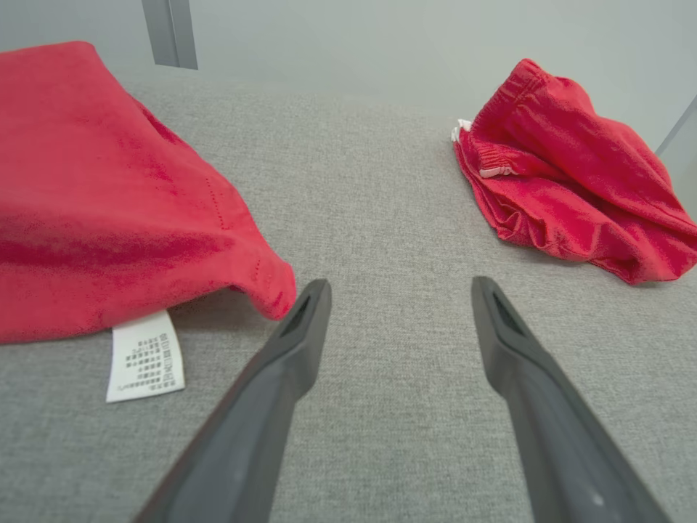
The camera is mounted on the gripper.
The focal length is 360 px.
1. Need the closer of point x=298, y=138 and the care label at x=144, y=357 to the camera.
the care label at x=144, y=357
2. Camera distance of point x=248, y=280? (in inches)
5.5 inches
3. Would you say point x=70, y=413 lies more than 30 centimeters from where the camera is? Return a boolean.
false
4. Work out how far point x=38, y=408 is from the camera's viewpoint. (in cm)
13.1 centimeters
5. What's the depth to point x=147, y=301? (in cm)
14.9 centimeters
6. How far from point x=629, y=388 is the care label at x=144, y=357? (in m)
0.220 meters
